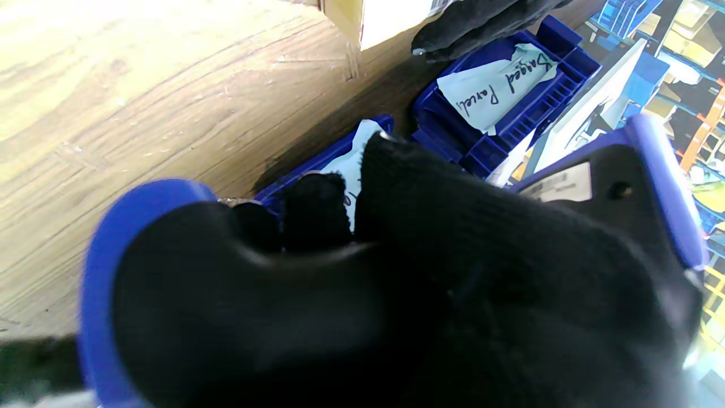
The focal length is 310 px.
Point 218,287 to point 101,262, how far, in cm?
My estimate is 2.6 cm.

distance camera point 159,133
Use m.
The depth is 0.194 m.

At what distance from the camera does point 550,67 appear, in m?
Its depth is about 0.379 m.

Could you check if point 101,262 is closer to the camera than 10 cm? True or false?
true

